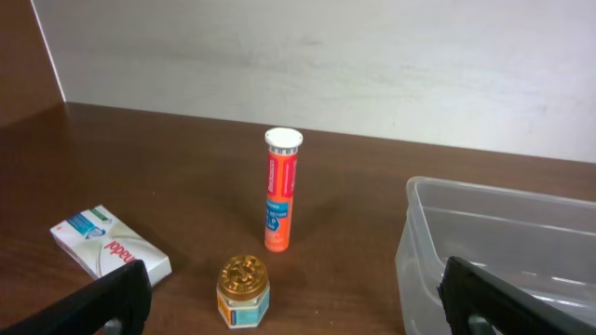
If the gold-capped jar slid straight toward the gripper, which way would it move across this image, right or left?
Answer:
Right.
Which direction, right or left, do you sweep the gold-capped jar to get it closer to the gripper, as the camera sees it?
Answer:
Right.
